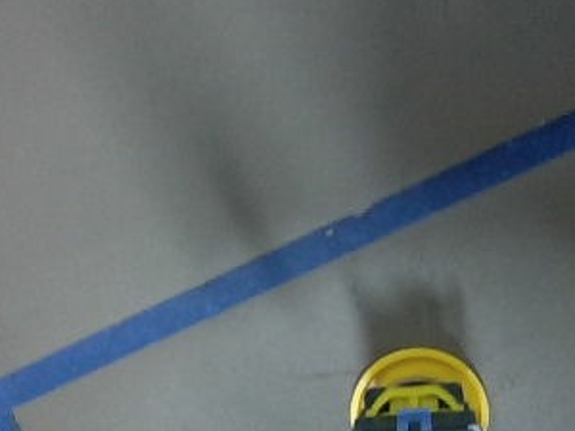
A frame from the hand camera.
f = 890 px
distance camera the point at 246,265
Tell me briefly.
About 253 millimetres.
What's the camera's distance to the point at 273,357? Answer in a sentence.
I'd say 256 millimetres.
Depth of the point at 313,267 from the viewer? Tell me briefly.
Depth: 251 millimetres.
Can you tell how far the point at 401,246 is from the camera? Tell me briefly.
Close to 246 millimetres.
Judge whether the point at 332,393 lies more than 500 millimetres away from the camera. Reply YES or NO.
NO
what is distance of the point at 552,188 to the camera
Tell me briefly.
Somewhere near 238 millimetres.
